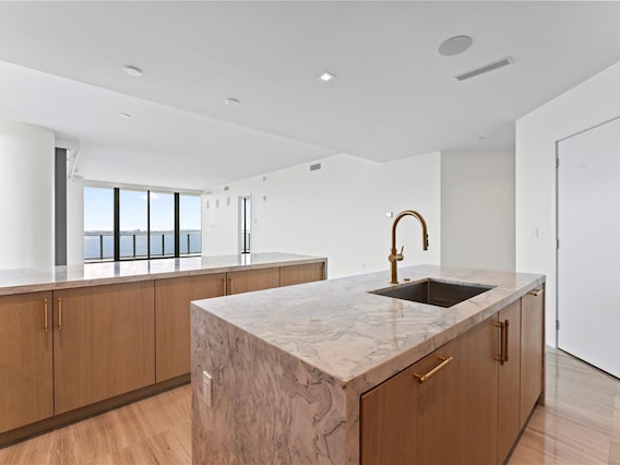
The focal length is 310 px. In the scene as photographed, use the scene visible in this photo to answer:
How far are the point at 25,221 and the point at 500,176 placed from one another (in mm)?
6858

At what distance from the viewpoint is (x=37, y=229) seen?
4137mm

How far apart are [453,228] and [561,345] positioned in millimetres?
2431

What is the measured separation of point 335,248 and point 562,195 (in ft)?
14.0

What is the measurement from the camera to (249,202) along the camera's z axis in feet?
31.8

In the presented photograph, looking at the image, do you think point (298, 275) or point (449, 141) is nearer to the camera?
point (298, 275)

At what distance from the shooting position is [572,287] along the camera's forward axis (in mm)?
2857

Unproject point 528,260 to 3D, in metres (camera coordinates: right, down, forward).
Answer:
(2.47, 0.32, 3.44)

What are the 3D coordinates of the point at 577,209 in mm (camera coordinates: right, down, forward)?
(2471, -215, 2795)

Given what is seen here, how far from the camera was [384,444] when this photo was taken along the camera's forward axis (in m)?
0.70

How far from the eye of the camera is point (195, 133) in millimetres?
4834

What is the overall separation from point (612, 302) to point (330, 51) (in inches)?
118

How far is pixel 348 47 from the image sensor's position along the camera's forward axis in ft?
7.07

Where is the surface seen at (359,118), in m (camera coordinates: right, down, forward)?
(0.57, -1.30, 3.55)

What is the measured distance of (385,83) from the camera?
2691mm

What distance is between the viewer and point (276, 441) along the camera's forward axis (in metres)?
0.82

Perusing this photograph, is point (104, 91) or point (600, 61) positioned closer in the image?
point (600, 61)

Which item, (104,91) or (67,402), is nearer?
(67,402)

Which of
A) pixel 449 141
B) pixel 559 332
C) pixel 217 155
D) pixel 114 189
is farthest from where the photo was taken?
pixel 114 189

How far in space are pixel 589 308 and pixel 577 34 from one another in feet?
7.22

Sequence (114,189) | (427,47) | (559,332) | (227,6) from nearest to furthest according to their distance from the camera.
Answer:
(227,6), (427,47), (559,332), (114,189)

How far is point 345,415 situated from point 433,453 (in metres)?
0.47

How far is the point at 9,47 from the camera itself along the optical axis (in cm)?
216
